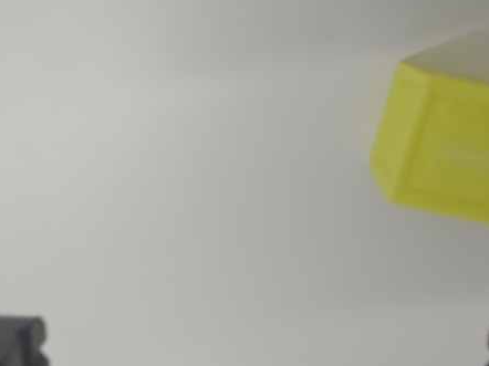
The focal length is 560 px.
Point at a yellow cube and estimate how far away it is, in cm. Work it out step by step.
Position in the image: (458, 142)
Edge pixels: (440, 212), (475, 82)
Apparent span = sqrt((475 - 440)^2 + (212 - 82)^2) = 135 px
Real span: about 5.5 cm
Depth = focal length * real span / apparent span = 560 * 5.5 / 135 = 22.8 cm
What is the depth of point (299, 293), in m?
0.307
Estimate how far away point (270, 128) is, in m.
0.279
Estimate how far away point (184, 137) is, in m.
0.281
